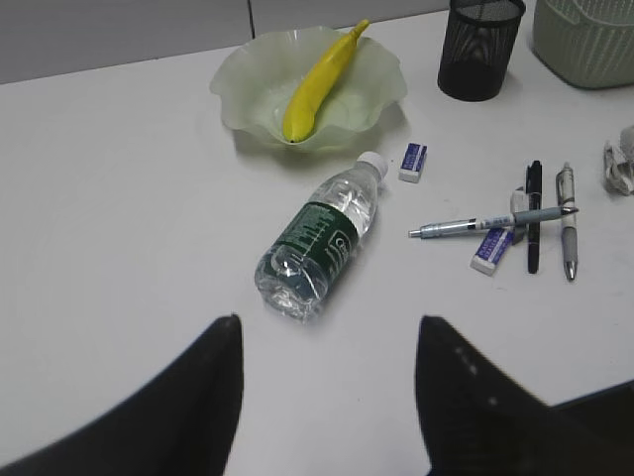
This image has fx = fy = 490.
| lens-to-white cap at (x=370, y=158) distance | 44.5 cm |
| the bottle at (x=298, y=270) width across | 5.4 cm |
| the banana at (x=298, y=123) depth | 51.3 cm |
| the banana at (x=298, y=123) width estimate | 3.1 cm |
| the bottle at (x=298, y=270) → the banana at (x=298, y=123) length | 21.0 cm |
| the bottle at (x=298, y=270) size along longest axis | 16.6 cm |
